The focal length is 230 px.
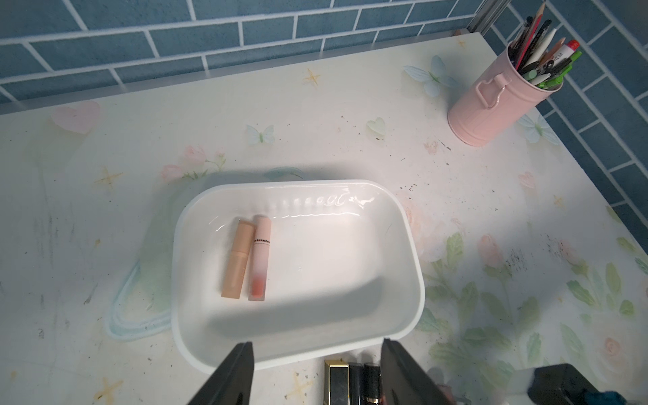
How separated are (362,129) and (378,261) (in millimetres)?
205

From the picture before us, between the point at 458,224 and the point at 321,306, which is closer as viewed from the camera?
the point at 321,306

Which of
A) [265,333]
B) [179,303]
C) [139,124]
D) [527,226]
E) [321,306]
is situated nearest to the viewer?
[179,303]

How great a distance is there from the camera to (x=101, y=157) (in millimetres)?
285

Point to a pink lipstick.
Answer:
[260,260]

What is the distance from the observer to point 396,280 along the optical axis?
28.4 centimetres

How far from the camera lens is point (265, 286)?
271mm

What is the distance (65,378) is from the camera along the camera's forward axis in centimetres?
21.5

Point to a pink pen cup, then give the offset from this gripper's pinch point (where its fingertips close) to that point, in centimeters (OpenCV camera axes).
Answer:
[490,102], offset (26.7, -21.5, 25.2)

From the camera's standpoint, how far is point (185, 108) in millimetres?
328

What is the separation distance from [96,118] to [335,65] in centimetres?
36.9

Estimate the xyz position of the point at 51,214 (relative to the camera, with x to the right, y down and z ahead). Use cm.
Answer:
(-30.0, -0.4, 25.6)

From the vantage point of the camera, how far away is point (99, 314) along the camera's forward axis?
0.236 meters

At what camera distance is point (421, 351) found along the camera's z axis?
0.935 ft

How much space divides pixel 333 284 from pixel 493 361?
23.8 centimetres

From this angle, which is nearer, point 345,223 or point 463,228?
point 345,223

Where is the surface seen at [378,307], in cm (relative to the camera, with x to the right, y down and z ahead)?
(7.8, 10.9, 28.9)

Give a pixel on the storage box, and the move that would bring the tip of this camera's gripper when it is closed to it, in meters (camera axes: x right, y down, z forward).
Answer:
(332, 260), offset (0.021, 0.003, 0.201)

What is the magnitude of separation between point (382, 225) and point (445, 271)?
0.387ft

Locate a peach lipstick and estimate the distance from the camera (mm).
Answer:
[237,260], 259 mm

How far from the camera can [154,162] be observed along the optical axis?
0.970 ft
